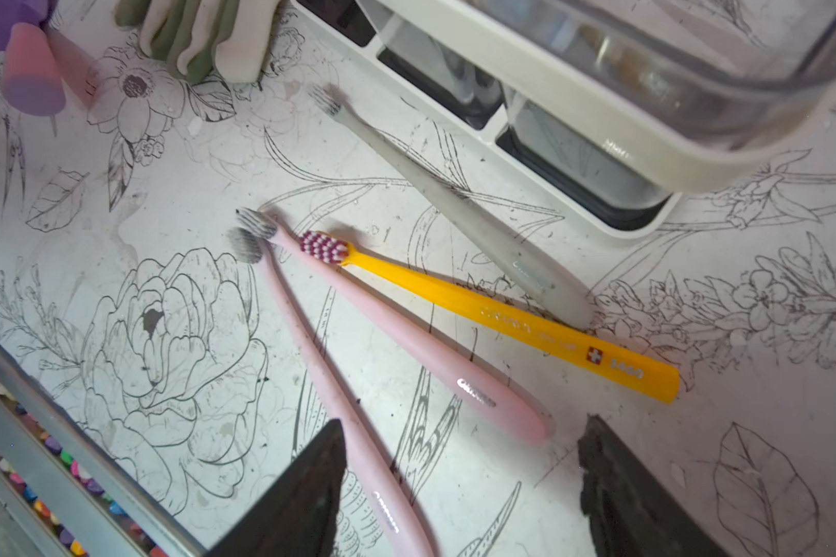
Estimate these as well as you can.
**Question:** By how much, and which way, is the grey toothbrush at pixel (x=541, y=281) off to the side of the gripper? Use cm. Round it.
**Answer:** Right 3 centimeters

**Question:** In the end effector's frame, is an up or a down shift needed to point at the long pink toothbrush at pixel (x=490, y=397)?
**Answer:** Down

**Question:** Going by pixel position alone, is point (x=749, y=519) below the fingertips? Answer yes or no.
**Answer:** Yes

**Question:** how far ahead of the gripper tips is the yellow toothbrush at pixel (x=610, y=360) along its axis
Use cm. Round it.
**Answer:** 4 centimeters

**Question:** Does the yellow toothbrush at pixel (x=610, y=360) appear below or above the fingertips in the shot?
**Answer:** Above

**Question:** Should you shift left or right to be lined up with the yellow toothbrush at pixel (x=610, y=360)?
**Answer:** Right

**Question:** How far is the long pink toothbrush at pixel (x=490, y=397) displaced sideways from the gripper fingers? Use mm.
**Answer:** Right 11 millimeters

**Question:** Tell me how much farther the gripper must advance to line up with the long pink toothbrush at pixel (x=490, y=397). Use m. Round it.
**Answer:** 0.04 meters

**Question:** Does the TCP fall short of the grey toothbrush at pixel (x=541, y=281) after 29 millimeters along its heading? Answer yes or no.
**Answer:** Yes

